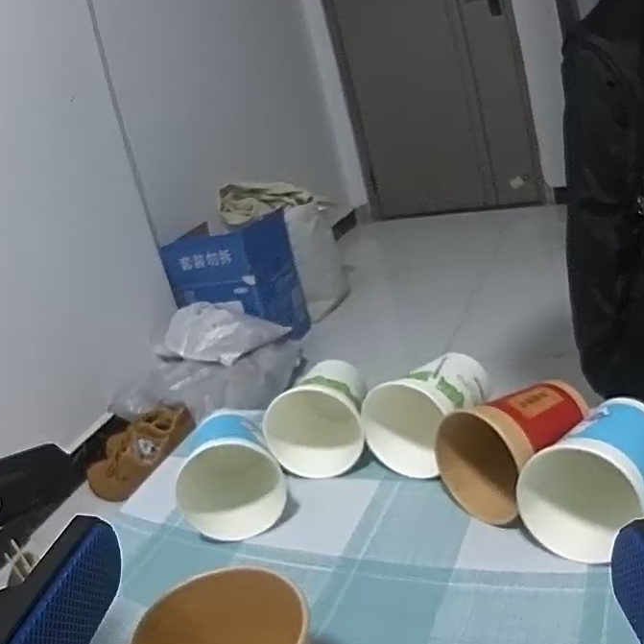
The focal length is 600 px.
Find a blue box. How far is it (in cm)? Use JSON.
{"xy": [244, 266], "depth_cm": 150.0}
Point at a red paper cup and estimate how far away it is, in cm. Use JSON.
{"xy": [473, 447], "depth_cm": 36.9}
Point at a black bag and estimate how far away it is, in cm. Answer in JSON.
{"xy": [638, 157], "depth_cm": 49.4}
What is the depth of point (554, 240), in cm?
208.5
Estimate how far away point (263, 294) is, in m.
1.55
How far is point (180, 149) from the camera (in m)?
1.65
